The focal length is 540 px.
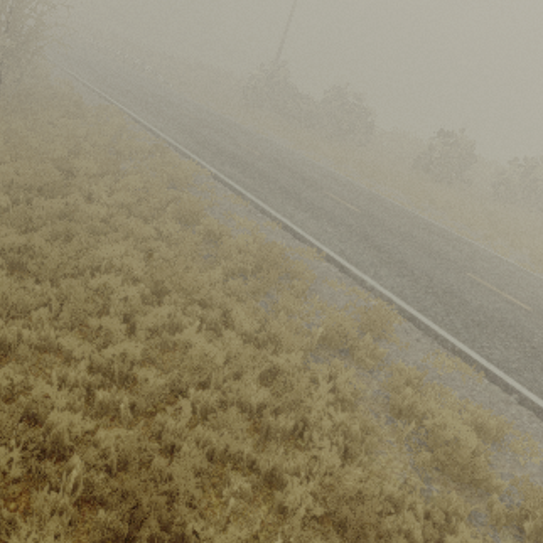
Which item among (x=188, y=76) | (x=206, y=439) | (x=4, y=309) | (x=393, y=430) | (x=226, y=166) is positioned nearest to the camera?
(x=206, y=439)

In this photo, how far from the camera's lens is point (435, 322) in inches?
464

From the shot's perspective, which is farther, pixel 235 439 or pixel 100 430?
pixel 235 439

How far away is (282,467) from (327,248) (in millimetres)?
8009

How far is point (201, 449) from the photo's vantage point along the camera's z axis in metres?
6.44

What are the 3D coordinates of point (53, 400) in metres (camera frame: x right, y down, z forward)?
(-2.50, 1.44, 6.11)

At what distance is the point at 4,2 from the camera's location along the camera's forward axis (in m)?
17.2

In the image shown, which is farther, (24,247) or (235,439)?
(24,247)

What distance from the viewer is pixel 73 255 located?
30.4 feet

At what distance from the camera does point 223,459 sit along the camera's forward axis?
22.3ft

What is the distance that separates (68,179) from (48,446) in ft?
32.0

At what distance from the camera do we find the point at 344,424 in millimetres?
7693

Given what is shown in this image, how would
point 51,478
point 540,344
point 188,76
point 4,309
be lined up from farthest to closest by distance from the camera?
1. point 188,76
2. point 540,344
3. point 4,309
4. point 51,478

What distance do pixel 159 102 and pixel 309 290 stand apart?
19.7 metres

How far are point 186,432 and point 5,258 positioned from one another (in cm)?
491

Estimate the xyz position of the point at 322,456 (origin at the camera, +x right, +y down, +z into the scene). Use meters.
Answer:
(0.55, 2.12, 6.87)

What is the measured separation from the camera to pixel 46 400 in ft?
20.2

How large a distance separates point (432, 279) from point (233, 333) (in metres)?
6.74

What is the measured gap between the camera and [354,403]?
8598 millimetres

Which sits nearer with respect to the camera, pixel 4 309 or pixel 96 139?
pixel 4 309

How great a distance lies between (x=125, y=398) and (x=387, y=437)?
3694 mm

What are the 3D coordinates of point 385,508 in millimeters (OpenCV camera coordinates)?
(1220, 2613, 6789)

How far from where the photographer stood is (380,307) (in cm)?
1045
